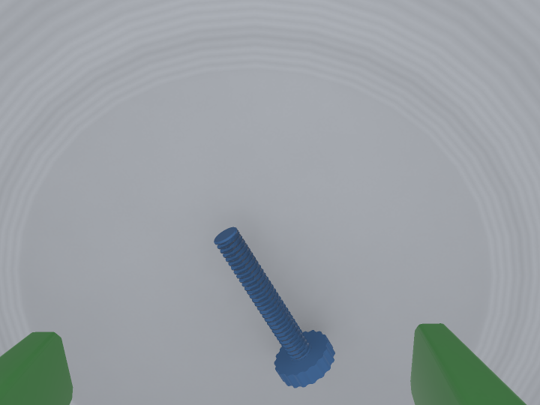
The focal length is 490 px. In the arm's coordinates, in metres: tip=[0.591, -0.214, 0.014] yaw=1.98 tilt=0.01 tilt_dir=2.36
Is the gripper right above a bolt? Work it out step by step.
Bolt: at (298, 349)
Spot straight below the gripper: (250, 237)
Offset right in the image ≈ 0.013 m
Offset up in the image ≈ -0.033 m
Image right, in the arm's axes = (cos(yaw), sin(yaw)) = (cos(1.98), sin(1.98)) = (-0.398, 0.917)
Image up, in the arm's axes = (-sin(yaw), cos(yaw)) = (-0.917, -0.398)
Move = offset right × image right + offset up × image up = 0.013 × (-0.398, 0.917) + (-0.033) × (-0.917, -0.398) = (0.025, 0.025) m
New position = tip + move = (0.591, -0.214) + (0.025, 0.025) = (0.616, -0.189) m
Distance to move = √(0.025² + 0.025²) = 0.035 m
Lined up (within 0.02 m)? 0.035 ≥ 0.02, so no
